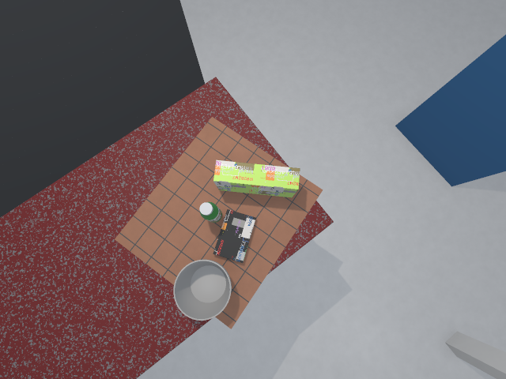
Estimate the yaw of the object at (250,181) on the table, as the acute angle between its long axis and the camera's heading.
84 deg
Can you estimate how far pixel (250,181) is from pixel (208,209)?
4.9 inches
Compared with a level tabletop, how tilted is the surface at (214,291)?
0 deg
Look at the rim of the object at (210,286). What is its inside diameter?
5.2 inches
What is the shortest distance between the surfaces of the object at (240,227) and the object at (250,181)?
2.2 inches
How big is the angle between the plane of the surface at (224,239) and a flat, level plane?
0 deg
